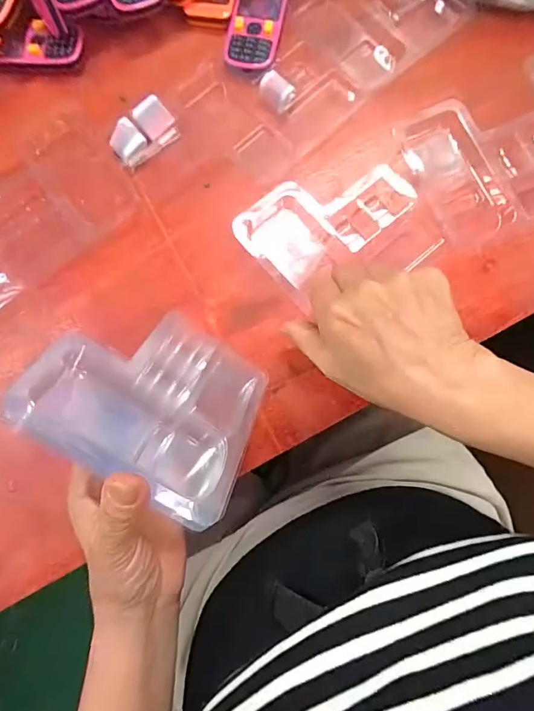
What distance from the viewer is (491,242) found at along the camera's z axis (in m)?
0.339

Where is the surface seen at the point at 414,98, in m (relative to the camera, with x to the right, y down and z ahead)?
(0.125, -0.219, 0.355)

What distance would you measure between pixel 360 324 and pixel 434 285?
0.162ft

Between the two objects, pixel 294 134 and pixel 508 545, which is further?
pixel 294 134

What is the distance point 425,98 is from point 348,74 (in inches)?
2.69

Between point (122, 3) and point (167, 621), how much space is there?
1.539 ft

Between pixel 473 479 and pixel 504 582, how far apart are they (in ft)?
0.775

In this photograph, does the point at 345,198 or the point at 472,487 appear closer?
the point at 345,198

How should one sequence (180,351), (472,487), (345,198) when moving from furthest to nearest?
(472,487), (345,198), (180,351)

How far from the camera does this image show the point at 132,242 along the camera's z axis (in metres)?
0.337

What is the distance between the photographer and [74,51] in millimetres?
366

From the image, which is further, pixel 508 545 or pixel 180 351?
pixel 180 351

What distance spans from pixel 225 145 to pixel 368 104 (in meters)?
0.126

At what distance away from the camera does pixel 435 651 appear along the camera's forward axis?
0.629ft

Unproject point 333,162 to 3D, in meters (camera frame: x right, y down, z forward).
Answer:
(0.056, -0.164, 0.356)

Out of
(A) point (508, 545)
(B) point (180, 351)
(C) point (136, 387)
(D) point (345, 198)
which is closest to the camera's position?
(A) point (508, 545)

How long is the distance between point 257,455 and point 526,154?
1.054 feet

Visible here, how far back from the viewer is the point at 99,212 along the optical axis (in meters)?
0.341

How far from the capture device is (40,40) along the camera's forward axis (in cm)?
35.7

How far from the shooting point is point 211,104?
0.355 metres

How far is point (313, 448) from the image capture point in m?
0.439

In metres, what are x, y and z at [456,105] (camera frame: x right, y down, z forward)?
(0.152, -0.201, 0.336)

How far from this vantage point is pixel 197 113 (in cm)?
35.3
